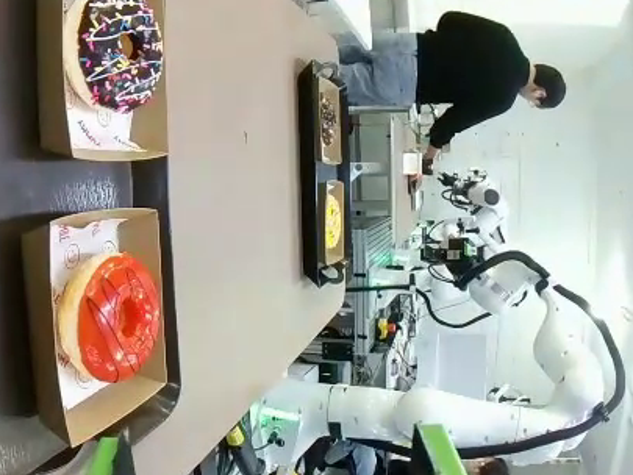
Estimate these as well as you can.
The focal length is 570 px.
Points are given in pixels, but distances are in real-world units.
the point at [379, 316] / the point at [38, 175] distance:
259.6 centimetres
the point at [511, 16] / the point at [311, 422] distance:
407.3 centimetres
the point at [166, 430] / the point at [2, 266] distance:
26.2 centimetres
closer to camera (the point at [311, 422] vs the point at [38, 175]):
the point at [38, 175]
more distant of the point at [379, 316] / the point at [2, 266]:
the point at [379, 316]
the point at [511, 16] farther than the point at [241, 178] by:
348.8 centimetres
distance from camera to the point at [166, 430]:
50.4 centimetres
